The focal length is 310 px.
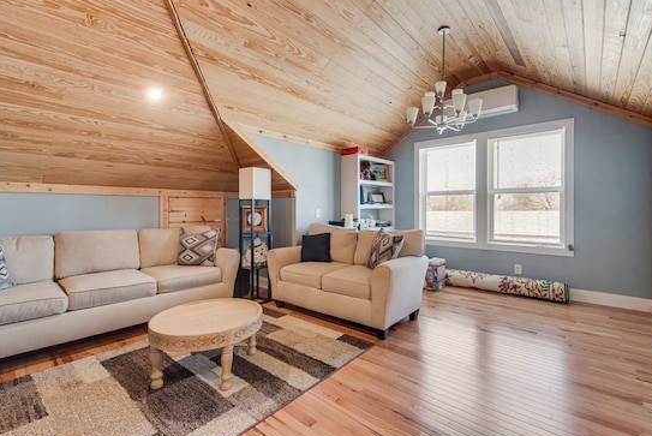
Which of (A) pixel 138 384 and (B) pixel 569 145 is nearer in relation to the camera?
(A) pixel 138 384

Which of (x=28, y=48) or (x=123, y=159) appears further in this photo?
(x=123, y=159)

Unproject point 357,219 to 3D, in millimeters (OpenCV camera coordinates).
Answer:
(484, 9, 4639)

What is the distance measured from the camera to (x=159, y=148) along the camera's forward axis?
3460 millimetres

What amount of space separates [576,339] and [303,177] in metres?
3.39

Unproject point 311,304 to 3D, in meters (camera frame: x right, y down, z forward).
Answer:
(-0.13, 0.85, 3.15)

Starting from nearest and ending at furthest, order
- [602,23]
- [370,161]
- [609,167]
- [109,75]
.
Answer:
1. [602,23]
2. [109,75]
3. [609,167]
4. [370,161]

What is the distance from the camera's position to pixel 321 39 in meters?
2.73

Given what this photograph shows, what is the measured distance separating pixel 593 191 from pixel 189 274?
14.9 ft

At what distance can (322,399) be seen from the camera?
1.88 metres

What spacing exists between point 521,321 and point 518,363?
920 millimetres

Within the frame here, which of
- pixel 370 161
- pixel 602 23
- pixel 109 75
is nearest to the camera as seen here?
pixel 602 23

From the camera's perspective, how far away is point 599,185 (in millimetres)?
3347

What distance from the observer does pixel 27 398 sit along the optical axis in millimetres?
1978

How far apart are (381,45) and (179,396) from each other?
3.26 m

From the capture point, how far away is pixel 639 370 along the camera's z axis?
80.8 inches

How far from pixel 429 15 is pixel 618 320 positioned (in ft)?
11.1

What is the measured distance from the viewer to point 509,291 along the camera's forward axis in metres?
3.74

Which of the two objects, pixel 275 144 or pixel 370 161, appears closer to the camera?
pixel 275 144

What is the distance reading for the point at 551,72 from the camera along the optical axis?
10.3ft

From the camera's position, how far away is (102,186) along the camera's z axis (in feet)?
11.9

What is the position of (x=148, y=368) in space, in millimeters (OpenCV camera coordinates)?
(-1220, 1035, 2276)

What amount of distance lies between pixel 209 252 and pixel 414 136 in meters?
3.42
